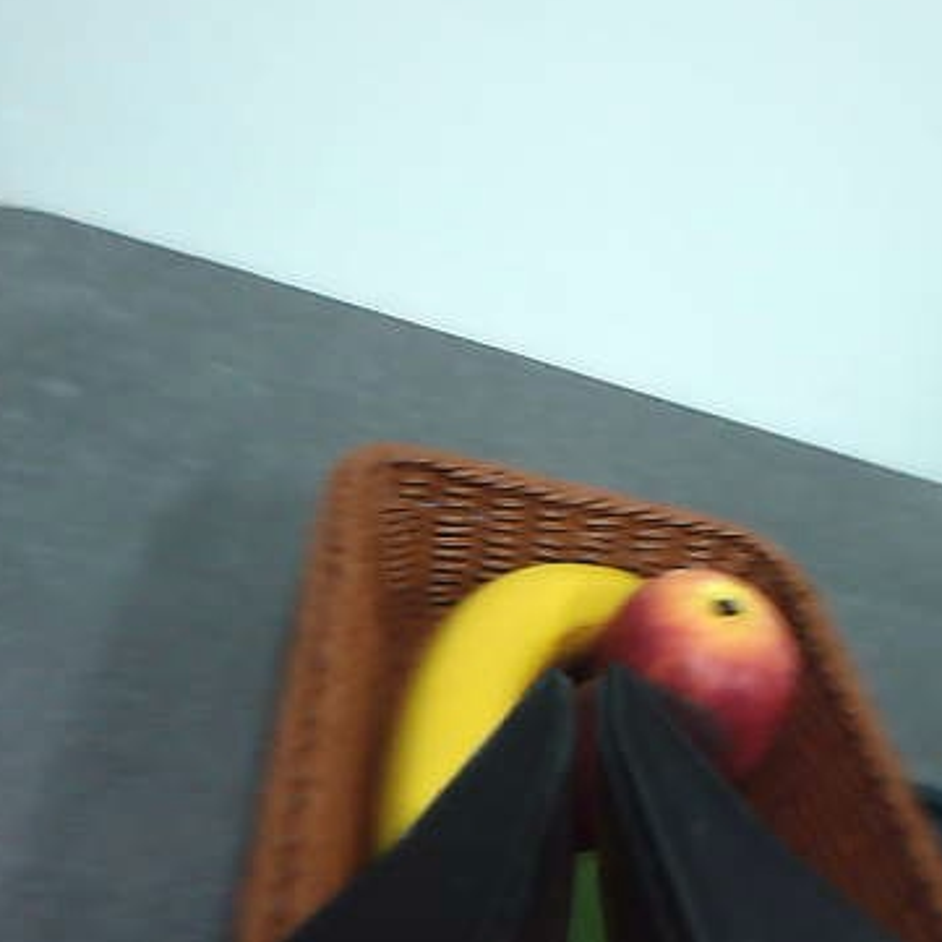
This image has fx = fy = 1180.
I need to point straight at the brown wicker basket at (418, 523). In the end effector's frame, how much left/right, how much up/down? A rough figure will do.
Go 65 millimeters left and 125 millimeters down.
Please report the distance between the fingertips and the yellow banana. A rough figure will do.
276 millimeters away.
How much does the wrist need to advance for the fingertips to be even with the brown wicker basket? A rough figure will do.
About 305 millimeters.
